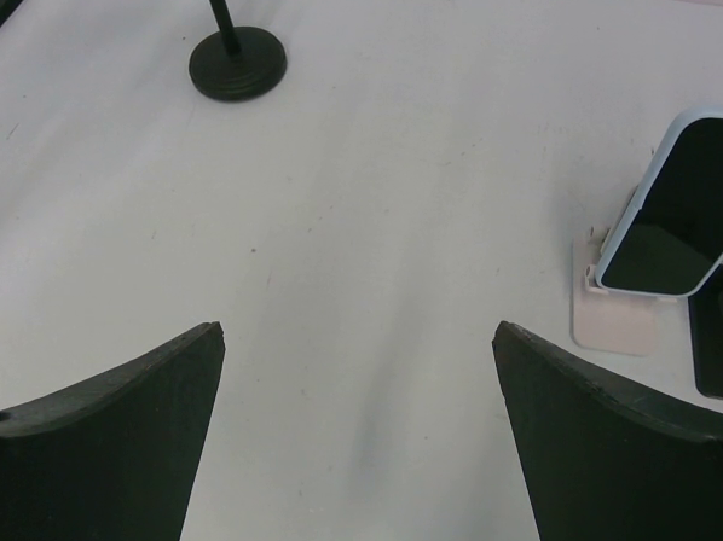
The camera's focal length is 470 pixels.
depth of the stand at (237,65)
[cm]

The depth is 53.7 centimeters.

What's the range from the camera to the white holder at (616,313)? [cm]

Roughly 40.1 centimeters.

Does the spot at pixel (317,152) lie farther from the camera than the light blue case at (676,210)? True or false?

True

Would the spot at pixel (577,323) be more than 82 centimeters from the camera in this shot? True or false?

False

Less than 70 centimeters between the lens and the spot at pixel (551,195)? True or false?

True

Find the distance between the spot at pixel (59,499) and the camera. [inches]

Its depth is about 2.7 inches.

